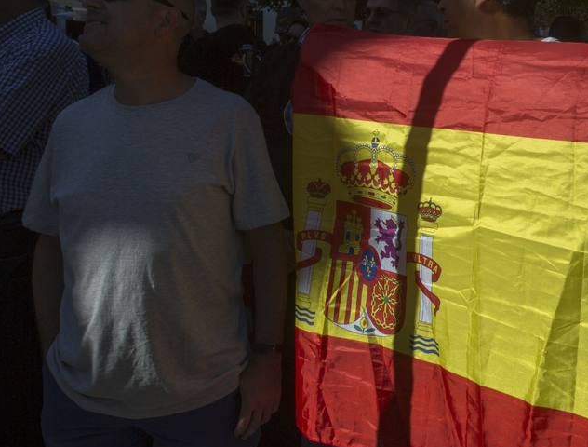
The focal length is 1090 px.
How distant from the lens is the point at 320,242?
2.89 m

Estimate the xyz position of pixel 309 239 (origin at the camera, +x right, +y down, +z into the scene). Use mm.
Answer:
(41, 43, 2917)

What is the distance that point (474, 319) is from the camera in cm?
265

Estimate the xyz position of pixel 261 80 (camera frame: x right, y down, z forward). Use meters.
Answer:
(-0.10, -0.45, 3.46)

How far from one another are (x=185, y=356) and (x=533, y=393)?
2.65 ft

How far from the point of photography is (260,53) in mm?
10204

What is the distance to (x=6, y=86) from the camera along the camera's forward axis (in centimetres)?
314

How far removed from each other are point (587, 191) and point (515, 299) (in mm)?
321

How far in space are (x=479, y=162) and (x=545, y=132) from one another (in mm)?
192

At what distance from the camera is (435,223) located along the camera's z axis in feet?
8.85

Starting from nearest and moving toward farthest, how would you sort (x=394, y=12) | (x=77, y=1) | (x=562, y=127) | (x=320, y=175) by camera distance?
(x=562, y=127)
(x=320, y=175)
(x=394, y=12)
(x=77, y=1)

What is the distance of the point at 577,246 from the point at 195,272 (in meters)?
0.87

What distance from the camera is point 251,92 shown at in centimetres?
350

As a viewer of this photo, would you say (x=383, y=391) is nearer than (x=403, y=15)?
Yes

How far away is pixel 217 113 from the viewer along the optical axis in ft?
8.36

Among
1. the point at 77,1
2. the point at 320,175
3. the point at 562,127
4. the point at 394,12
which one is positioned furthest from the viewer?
the point at 77,1

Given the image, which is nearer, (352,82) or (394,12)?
(352,82)

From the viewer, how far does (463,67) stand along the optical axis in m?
2.63

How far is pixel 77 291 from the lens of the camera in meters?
2.60

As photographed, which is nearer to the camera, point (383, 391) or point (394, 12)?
point (383, 391)

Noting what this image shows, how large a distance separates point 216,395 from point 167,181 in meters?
0.53

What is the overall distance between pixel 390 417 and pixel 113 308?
80 cm

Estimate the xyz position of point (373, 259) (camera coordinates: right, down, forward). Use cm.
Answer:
(20, 9, 281)
